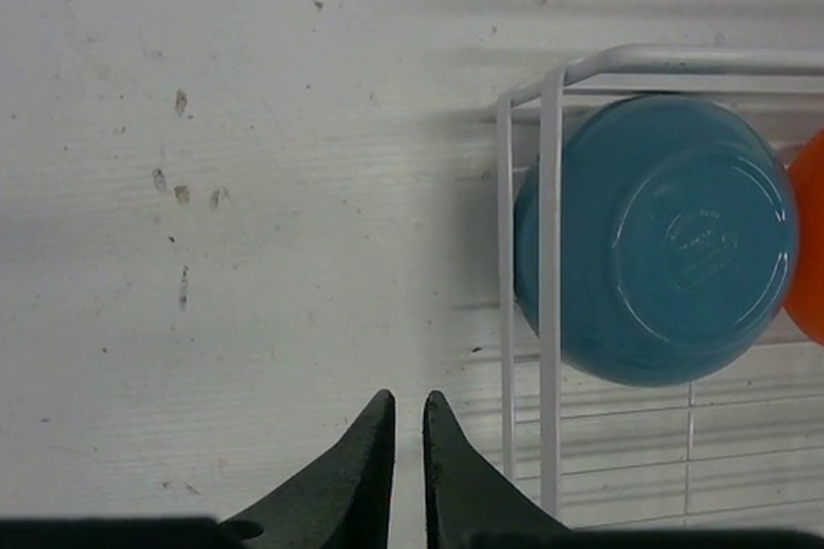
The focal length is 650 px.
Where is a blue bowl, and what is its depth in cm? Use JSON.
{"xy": [679, 204], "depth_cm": 22.3}
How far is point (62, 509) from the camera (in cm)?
29.4
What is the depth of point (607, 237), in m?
0.222
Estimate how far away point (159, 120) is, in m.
0.271
